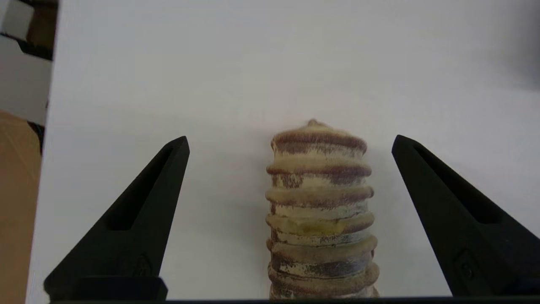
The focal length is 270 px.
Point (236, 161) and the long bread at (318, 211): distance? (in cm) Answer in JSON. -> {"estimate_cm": 7.9}
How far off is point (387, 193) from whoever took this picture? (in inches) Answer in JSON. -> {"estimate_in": 7.3}
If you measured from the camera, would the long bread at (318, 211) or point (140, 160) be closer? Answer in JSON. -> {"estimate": "long bread at (318, 211)"}
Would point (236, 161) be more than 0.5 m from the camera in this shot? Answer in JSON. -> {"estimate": false}
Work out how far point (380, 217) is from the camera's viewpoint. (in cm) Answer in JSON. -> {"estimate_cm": 18.8}
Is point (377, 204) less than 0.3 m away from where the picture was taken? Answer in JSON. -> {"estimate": true}
